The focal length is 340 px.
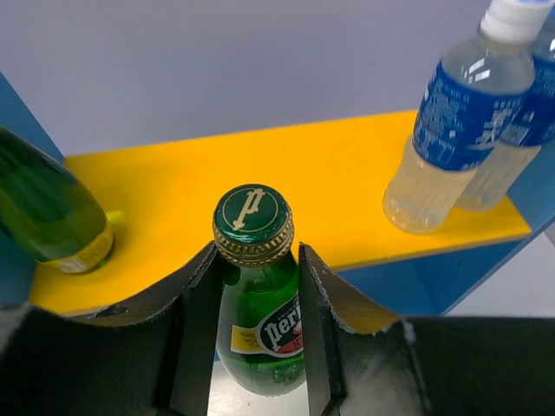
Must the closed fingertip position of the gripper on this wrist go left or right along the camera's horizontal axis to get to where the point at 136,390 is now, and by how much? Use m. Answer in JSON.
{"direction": "left", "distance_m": 0.019}

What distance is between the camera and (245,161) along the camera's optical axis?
1.313ft

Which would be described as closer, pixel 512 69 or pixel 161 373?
pixel 161 373

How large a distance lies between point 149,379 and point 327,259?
27.3cm

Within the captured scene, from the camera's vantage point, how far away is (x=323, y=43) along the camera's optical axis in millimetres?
516

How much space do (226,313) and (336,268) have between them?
206 millimetres

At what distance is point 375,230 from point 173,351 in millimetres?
296

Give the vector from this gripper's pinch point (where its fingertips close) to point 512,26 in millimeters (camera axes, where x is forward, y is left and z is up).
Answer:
(45, -143, 124)

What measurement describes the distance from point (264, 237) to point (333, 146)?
0.333m

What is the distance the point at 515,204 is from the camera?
35.4 centimetres

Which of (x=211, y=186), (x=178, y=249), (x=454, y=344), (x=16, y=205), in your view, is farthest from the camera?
(x=211, y=186)

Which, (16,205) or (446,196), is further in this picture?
(446,196)

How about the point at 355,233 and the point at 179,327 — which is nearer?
the point at 179,327

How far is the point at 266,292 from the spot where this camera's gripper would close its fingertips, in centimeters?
2.5

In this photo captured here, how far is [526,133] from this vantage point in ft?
0.869

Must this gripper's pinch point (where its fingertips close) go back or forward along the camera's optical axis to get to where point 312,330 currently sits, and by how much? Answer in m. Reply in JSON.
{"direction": "back", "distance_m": 0.057}

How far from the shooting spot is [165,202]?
14.53 inches

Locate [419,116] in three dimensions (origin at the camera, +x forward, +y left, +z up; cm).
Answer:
(26.4, -11.2, 7.3)

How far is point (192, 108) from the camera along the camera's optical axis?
571 millimetres

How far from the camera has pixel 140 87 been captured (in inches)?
20.65

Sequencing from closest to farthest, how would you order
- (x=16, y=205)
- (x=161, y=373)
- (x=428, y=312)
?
(x=161, y=373), (x=16, y=205), (x=428, y=312)

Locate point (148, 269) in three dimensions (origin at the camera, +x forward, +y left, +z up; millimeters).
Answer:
(324, 122, -57)

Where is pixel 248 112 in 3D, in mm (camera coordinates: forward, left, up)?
(596, 49, 172)

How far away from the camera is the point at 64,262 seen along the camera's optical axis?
289 millimetres

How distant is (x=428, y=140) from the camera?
25.7cm

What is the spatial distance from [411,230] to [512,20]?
0.634 feet

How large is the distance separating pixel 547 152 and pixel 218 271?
332mm
